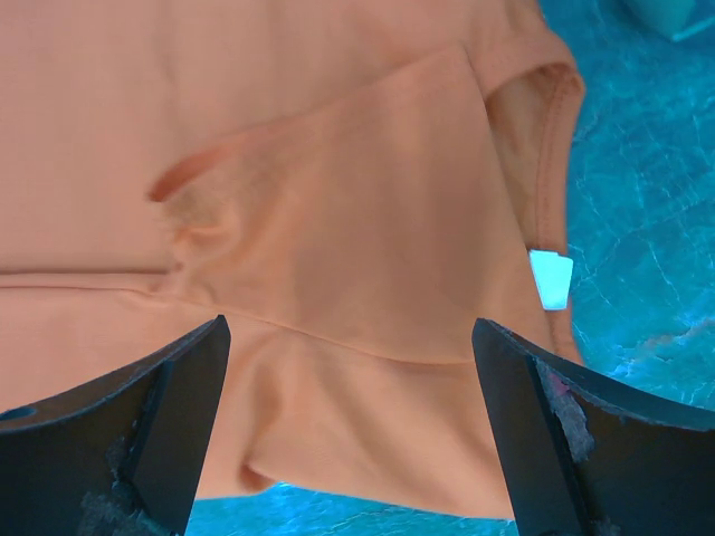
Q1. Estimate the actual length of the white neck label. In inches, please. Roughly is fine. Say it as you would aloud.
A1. one inch

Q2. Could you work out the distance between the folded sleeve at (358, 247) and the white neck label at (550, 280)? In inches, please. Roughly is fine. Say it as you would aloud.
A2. four inches

